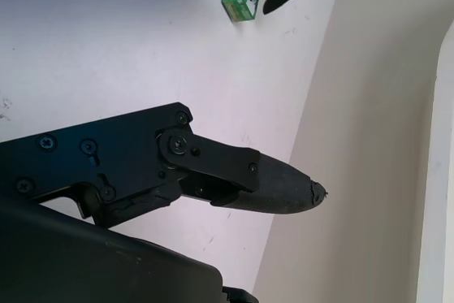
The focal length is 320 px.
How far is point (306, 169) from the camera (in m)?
0.69
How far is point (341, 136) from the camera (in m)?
0.71
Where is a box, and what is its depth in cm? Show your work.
Location: (239, 4)
Edges: (224, 6), (257, 6)
Apparent size = 257 − 224 = 33 px
Actual size ≈ 3.8 cm
Depth = focal length × actual size ÷ apparent size = 320 × 3.8 ÷ 33 = 36.8 cm
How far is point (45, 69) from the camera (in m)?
0.19
